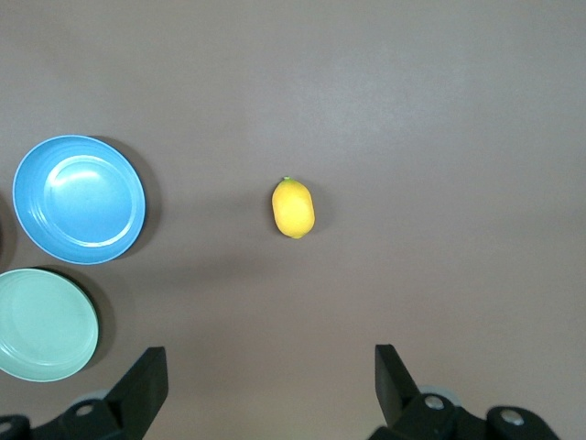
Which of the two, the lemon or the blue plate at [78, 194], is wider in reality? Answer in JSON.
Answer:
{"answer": "blue plate"}
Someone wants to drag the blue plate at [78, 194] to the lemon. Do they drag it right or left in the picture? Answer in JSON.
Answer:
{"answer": "right"}
